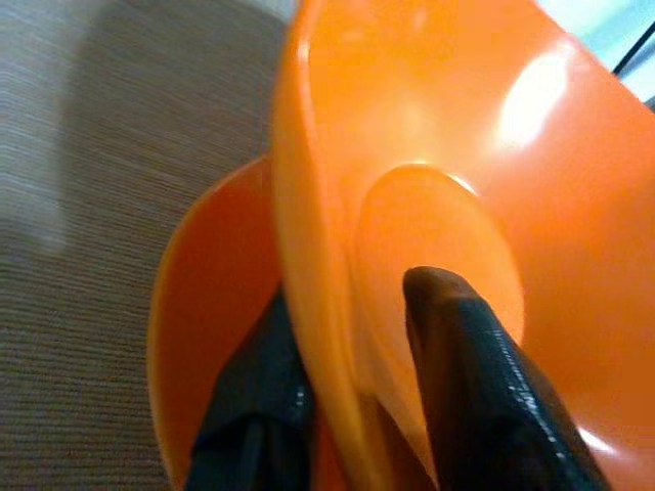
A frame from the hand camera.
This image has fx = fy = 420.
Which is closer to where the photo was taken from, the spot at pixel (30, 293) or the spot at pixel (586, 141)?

The spot at pixel (30, 293) is the nearer one.

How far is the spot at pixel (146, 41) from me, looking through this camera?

Its depth is about 16.3 centimeters.

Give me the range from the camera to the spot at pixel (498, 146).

Depth: 18.0 centimeters.

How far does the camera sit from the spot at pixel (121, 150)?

It's about 13.2 centimeters away.

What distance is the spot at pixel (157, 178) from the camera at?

Estimated at 13.3 centimeters.

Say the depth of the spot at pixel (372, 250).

The camera is 13.8 centimeters from the spot at pixel (372, 250).

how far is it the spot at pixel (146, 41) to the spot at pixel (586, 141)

Looks like 19.0 centimeters.

